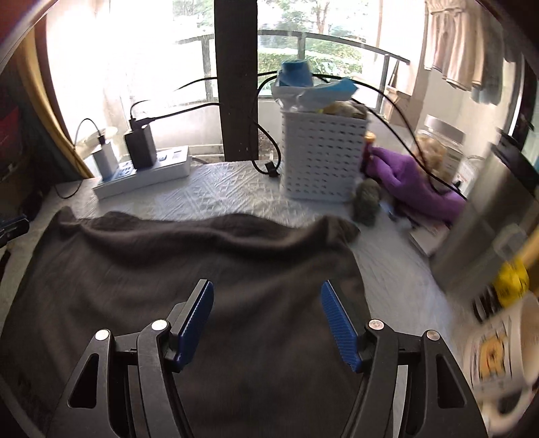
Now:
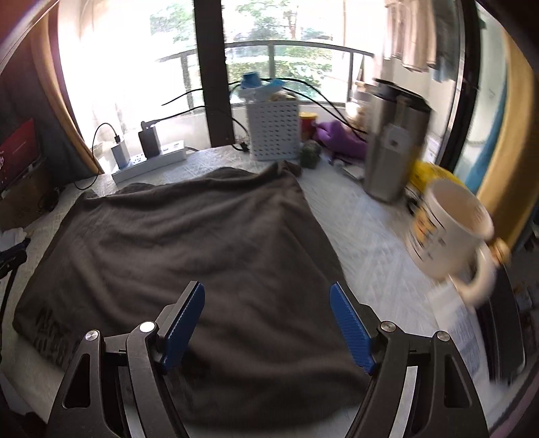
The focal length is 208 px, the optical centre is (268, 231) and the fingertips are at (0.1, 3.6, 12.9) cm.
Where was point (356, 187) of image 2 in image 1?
[424, 268]
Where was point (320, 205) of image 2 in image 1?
[381, 303]
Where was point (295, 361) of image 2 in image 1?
out of view
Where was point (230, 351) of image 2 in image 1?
out of view
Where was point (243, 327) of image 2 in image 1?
out of view
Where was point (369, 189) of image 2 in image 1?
[438, 274]
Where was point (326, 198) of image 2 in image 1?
[389, 290]
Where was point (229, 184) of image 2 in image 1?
[248, 251]
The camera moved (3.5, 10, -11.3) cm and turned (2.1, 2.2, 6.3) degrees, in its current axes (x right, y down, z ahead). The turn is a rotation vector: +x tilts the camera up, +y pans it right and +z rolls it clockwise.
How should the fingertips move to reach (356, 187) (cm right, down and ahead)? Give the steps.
In image 1: (424, 268)
Lens distortion: too large to triangulate
Estimated depth ≈ 30.7 cm
Right of the camera ≈ 14.2 cm
Down from the camera ≈ -7.0 cm
Offset = (right, down, depth) − fingertips = (14.2, -7.0, 30.7) − (0.1, 3.6, 12.9) = (14.1, -10.6, 17.8) cm
Between the fingers? no
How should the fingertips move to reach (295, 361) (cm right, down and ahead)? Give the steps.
In image 1: out of view, so can't triangulate
Estimated depth ≈ 13.9 cm
Right of the camera ≈ 2.1 cm
Down from the camera ≈ 10.2 cm
Offset = (right, down, depth) − fingertips = (2.1, 10.2, 13.9) − (0.1, 3.6, 12.9) = (2.0, 6.6, 1.0) cm
Between the fingers? no
